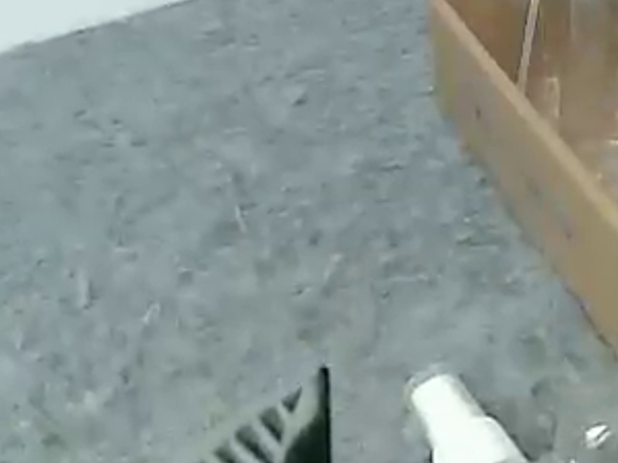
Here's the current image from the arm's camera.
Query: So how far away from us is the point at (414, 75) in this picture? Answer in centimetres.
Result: roughly 34.4 centimetres
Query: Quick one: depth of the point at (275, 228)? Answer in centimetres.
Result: roughly 30.3 centimetres
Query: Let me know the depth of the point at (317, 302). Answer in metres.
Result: roughly 0.278 metres
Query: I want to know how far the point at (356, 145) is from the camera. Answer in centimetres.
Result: roughly 32.3 centimetres
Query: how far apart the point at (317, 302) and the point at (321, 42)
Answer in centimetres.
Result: roughly 13.2 centimetres
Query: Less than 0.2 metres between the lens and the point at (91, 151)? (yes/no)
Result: no
